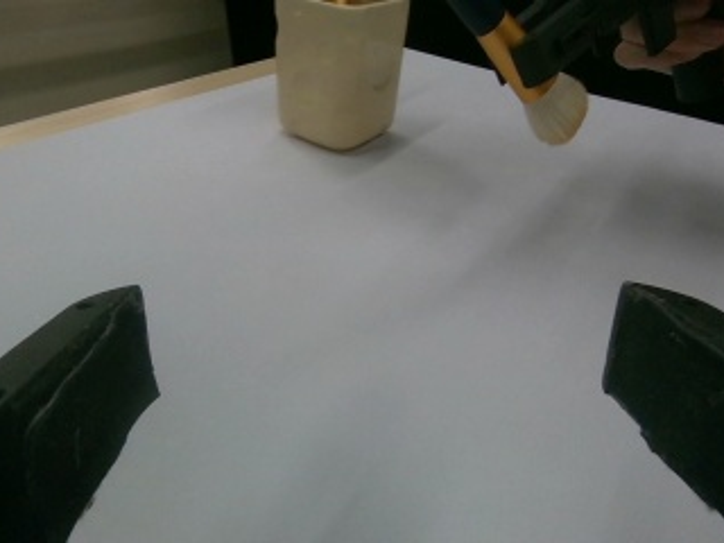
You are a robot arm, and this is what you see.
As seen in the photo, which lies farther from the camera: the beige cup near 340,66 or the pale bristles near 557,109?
beige cup

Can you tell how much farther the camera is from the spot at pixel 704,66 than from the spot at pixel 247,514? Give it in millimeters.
123

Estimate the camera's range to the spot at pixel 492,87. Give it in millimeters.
559

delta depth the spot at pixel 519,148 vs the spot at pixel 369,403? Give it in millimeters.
224

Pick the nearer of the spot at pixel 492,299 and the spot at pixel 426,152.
spot at pixel 492,299

